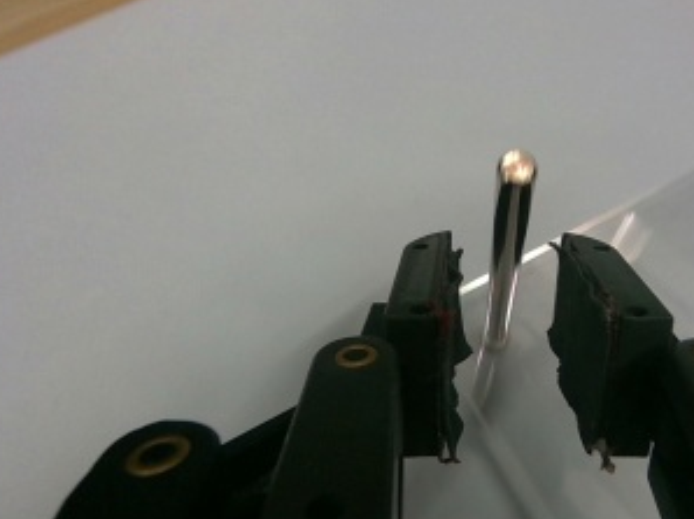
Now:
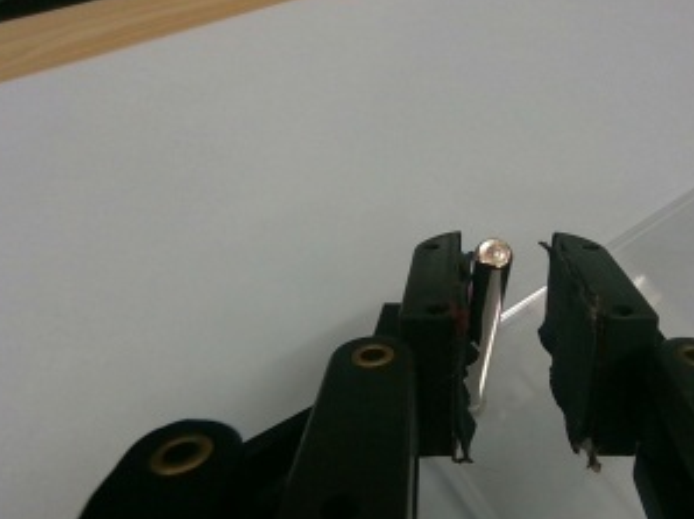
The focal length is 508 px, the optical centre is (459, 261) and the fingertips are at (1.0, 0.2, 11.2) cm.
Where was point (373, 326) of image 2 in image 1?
[362, 325]
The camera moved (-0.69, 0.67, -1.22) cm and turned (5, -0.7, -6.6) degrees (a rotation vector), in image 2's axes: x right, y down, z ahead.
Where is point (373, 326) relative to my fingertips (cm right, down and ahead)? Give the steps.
In image 1: (362, 325)
Lens distortion: small
Corrected for the turn = (362, 325) rotated by (-5, 0.7, 6.6) degrees = (358, 359)
Parallax in y = 359 − 326 = 33 px
Pixels from centre = 359 − 261 = 98 px
Depth = (focal length × move down − pixels from centre × move ahead) / parallax = (508 × 0.67 − 98 × (-1.22)) / 33 = (340.36 − (-119.56)) / 33 = 459.92 / 33 = 13.9 cm
Right of the camera = (x − centre x) × depth / focal length = (373 − 459) × 13.9 / 508 = -2.4 cm
Down from the camera = (y − centre y) × depth / focal length = (326 − 261) × 13.9 / 508 = 1.8 cm
Offset = (right, down, depth) − fingertips = (-2.4, 1.8, 13.9) − (1.0, 0.2, 11.2) = (-3.4, 1.6, 2.7) cm
Between the fingers? no
